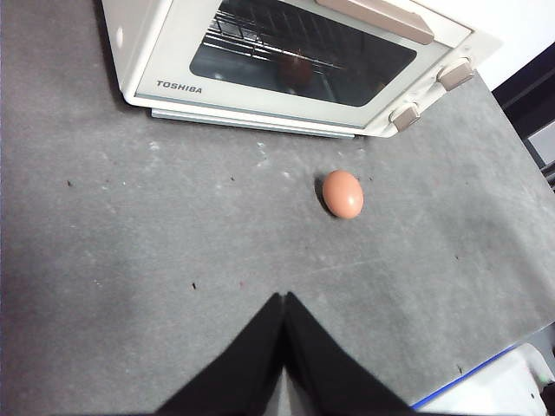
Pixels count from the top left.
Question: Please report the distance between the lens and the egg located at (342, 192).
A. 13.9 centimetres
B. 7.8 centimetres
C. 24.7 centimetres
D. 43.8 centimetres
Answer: D

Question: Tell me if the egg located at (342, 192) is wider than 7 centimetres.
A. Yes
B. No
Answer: B

